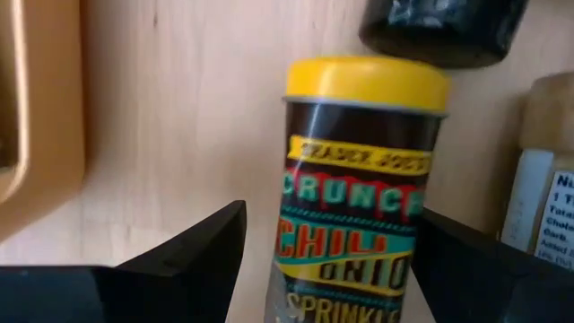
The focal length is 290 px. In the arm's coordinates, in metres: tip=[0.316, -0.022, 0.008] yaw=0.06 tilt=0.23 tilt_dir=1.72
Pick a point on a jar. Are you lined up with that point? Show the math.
Jar: at (332, 260)
Where the gripper would land: (316, 215)
Gap right in the image ≈ 0.002 m
Gap up in the image ≈ -0.002 m
Image right, in the arm's axes = (cos(yaw), sin(yaw)) = (cos(0.06), sin(0.06)) = (0.998, 0.060)
Image up, in the arm's axes = (-sin(yaw), cos(yaw)) = (-0.060, 0.998)
Move = gap right × image right + gap up × image up = 0.002 × (0.998, 0.060) + (-0.002) × (-0.060, 0.998) = (0.002, -0.002) m
Target = tip + move = (0.316, -0.022) + (0.002, -0.002) = (0.318, -0.024) m
Distance to move = √(0.002² + (-0.002)²) = 0.003 m
Lined up (within 0.02 m)? 0.003 < 0.02, so yes
